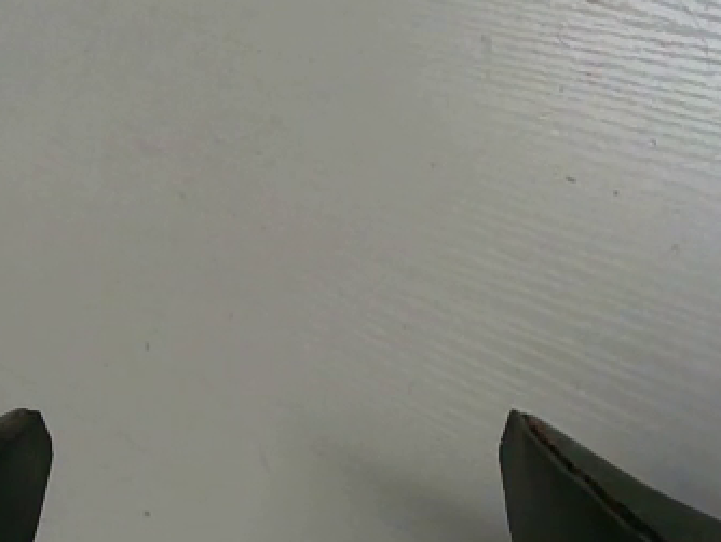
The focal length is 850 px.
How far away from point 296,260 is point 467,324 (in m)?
0.067

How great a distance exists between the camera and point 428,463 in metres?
0.285

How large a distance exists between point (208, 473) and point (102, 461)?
0.054 m

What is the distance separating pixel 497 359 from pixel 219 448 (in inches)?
4.58

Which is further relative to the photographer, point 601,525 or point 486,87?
point 486,87

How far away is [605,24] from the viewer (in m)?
0.259

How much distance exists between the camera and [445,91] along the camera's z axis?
0.280 meters

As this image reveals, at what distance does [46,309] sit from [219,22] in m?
0.142

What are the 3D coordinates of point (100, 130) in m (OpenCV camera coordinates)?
(-0.105, -0.056, 0.341)

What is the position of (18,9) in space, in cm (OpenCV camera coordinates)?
(-14.6, -11.1, 35.9)

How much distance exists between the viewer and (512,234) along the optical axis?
27.2cm

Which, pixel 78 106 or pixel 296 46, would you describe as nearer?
pixel 296 46

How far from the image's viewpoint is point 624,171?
25.7 cm

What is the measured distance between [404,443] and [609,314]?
0.081m

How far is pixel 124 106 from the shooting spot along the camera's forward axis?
336mm

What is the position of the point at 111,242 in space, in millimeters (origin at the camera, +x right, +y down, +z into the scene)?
(-102, -11, 341)

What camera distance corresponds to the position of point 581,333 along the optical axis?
26.3 cm

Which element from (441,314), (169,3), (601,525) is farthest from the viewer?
(169,3)

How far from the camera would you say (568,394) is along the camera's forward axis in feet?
0.869

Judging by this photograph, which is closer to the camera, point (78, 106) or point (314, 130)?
point (314, 130)

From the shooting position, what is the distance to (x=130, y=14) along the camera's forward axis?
13.12 inches

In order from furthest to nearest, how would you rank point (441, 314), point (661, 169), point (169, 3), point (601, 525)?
point (169, 3), point (441, 314), point (661, 169), point (601, 525)

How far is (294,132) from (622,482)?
0.707 ft
